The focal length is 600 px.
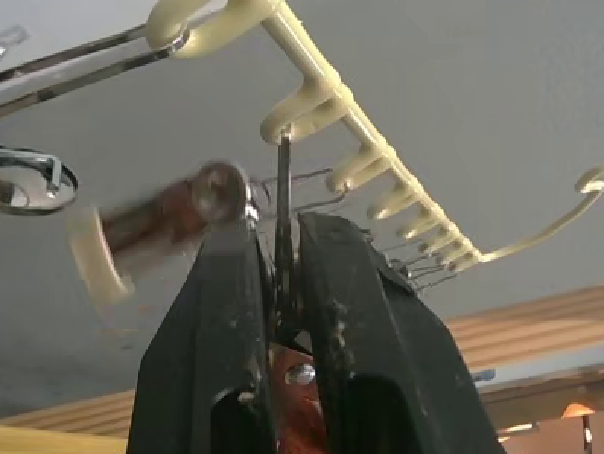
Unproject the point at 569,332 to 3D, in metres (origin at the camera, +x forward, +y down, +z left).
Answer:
(0.474, 0.079, -0.199)

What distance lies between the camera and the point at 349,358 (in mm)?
67

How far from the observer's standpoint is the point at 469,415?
0.067 meters

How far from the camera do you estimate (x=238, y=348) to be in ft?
0.222

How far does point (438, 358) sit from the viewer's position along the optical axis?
0.237 ft

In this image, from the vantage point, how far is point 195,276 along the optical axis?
81 millimetres

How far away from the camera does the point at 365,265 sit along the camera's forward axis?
0.081 meters

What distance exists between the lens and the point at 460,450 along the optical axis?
6.4cm

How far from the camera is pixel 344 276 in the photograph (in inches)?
3.11

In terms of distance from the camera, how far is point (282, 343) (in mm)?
97

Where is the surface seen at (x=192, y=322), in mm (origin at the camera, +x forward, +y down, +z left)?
(74, 12, 14)
